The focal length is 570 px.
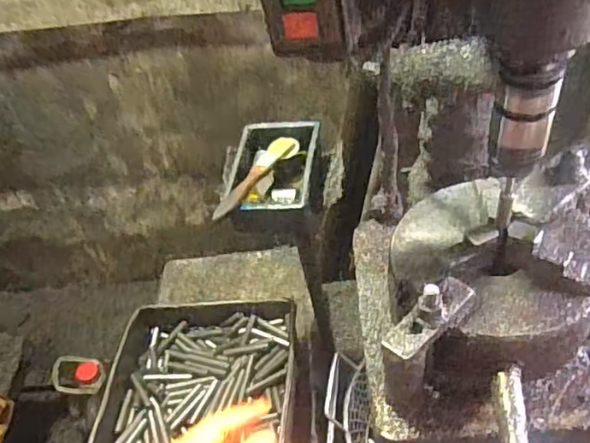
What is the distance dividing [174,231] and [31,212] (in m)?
0.419

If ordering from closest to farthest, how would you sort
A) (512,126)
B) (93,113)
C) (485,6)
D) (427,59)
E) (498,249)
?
(485,6) < (512,126) < (498,249) < (427,59) < (93,113)

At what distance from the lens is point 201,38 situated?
1.370m

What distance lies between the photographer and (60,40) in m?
1.417

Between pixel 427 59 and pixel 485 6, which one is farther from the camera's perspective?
pixel 427 59

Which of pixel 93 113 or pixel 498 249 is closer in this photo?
pixel 498 249

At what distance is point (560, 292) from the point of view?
476 millimetres

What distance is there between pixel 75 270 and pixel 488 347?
5.806ft

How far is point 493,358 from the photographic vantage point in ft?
1.553

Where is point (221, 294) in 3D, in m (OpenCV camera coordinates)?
(-0.146, 0.153, 1.157)

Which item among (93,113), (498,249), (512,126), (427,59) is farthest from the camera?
(93,113)

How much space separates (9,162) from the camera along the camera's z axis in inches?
65.74

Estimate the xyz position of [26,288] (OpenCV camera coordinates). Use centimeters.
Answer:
(-90.8, 24.2, 200.8)

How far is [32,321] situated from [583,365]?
1.896 metres

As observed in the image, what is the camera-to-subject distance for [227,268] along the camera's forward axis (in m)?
1.197

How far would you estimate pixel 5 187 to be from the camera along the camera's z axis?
172.7 cm

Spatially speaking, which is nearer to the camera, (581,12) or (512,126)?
(581,12)

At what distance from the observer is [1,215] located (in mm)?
1810

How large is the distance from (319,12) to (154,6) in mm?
1007

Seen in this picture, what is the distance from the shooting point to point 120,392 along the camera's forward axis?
3.079 ft

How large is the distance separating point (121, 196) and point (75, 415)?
0.653m

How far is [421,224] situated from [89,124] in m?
1.209

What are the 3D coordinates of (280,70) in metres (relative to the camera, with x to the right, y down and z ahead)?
(-0.028, -0.345, 1.419)
